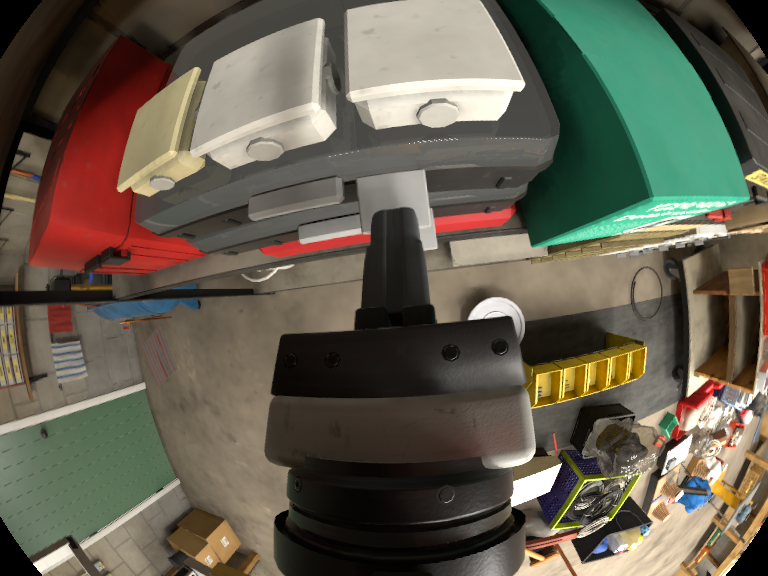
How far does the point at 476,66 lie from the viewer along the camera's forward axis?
0.09 metres

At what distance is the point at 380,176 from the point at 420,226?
1.45 inches

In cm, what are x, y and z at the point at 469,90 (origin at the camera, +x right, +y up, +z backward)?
(4.0, 9.2, -9.8)

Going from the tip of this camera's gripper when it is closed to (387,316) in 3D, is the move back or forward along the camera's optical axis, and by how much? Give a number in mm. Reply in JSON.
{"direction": "back", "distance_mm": 39}

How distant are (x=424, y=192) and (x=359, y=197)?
0.04 meters

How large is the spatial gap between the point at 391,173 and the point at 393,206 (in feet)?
0.06

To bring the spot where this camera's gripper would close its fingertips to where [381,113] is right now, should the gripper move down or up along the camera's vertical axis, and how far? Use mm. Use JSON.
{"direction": "up", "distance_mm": 53}

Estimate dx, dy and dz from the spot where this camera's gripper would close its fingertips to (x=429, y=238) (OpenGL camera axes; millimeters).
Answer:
(31, 8, -85)

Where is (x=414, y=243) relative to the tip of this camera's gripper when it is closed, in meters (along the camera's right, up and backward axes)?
(0.006, -0.015, 0.023)

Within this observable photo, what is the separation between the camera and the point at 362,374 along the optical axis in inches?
2.62

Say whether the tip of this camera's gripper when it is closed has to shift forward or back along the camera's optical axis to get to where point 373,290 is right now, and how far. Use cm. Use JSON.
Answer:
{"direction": "back", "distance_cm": 3.3}

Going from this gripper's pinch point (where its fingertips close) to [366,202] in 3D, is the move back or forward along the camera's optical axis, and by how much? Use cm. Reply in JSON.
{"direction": "forward", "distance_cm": 2.2}

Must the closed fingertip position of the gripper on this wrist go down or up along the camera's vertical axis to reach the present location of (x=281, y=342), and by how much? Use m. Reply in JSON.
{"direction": "down", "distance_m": 0.048}

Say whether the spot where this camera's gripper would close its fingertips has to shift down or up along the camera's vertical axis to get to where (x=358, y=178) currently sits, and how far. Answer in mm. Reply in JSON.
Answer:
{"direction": "up", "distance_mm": 31}

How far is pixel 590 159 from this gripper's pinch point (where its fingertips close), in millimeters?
157

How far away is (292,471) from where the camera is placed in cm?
5.3

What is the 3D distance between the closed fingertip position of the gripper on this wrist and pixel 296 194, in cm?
7.2

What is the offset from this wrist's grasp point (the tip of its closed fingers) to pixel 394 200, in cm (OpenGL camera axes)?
(0.0, 1.7, -2.0)

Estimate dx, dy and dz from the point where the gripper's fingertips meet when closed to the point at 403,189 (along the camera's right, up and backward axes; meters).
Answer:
(0.005, 0.023, -0.018)

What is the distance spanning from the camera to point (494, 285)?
3.571 feet
